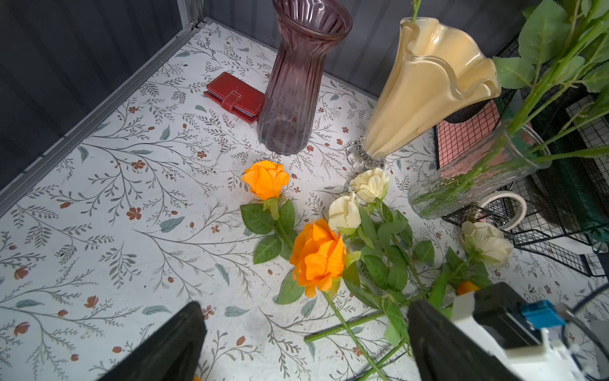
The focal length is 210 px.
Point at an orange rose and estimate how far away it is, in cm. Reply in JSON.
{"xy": [318, 254], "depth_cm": 22.9}
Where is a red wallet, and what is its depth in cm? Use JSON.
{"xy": [229, 91], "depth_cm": 40.8}
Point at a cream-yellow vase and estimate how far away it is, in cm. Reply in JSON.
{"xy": [442, 76], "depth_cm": 24.8}
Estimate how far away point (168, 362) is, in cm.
7.2
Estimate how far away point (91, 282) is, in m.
0.255
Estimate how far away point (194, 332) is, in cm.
8.8
